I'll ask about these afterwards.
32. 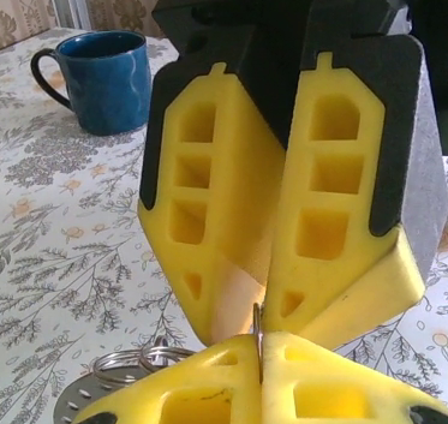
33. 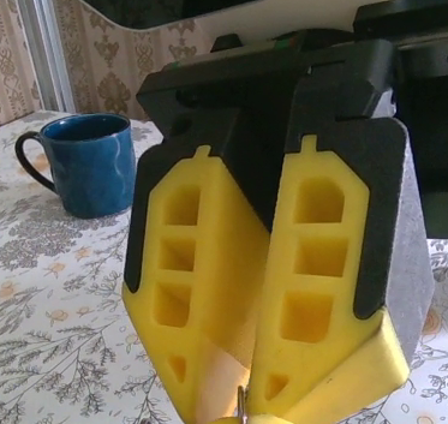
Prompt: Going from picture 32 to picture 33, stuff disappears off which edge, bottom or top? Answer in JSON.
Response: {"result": "bottom"}

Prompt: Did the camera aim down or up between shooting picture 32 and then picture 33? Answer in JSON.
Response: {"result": "up"}

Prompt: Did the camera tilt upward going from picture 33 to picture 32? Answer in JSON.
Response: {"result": "no"}

